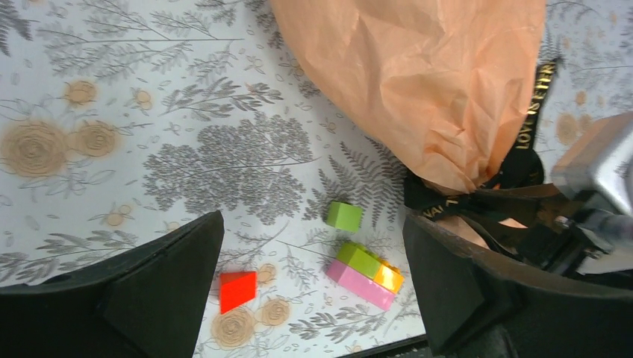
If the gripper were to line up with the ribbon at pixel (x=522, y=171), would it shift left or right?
right
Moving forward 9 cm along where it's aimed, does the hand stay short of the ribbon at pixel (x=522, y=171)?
Yes
